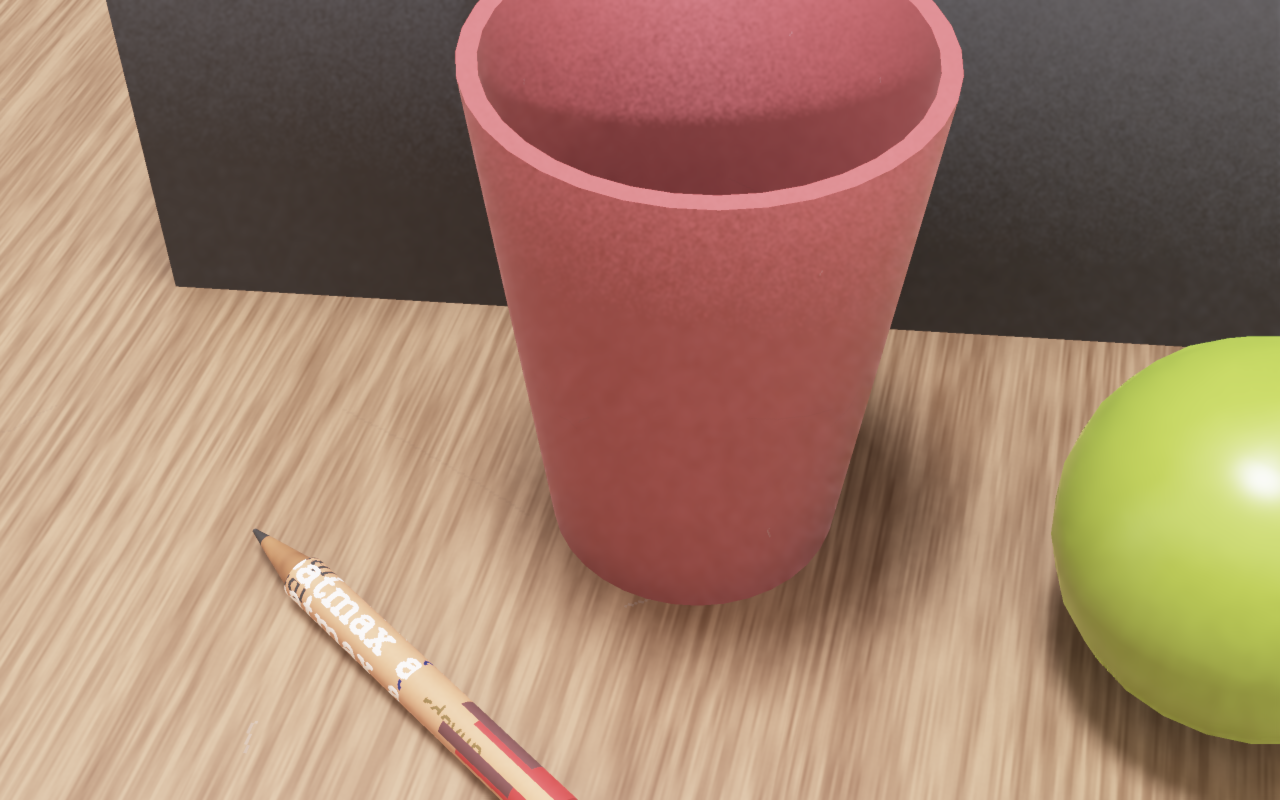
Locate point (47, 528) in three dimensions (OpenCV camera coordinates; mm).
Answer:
(-103, 22, 306)

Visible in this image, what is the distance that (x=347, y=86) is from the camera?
31.3cm

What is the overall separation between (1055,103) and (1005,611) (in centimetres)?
8.7

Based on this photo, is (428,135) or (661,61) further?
(428,135)

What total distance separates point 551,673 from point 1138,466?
0.098 metres

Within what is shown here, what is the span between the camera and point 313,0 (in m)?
0.301

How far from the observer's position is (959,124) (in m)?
0.308

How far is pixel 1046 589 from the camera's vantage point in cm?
29.7

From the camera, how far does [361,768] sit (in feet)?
0.891

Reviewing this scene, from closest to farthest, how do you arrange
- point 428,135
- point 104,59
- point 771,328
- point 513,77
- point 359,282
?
1. point 771,328
2. point 513,77
3. point 428,135
4. point 359,282
5. point 104,59

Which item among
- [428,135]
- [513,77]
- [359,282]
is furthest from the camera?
[359,282]

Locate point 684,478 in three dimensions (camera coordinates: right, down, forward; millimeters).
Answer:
(7, 12, 266)

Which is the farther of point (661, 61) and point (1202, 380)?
point (661, 61)

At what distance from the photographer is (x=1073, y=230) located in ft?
1.056

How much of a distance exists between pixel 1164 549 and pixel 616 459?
0.081 meters

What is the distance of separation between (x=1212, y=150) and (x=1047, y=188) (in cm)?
2.9

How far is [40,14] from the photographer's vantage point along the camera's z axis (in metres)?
0.421

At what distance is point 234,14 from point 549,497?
10.0 cm

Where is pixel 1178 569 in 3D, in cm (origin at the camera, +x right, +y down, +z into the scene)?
(7.5, 2.4, 24.4)

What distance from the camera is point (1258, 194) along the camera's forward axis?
1.026 ft

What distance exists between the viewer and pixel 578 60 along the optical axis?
0.275 m

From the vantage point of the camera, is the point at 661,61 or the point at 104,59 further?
the point at 104,59

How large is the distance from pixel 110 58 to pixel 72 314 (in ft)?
0.293
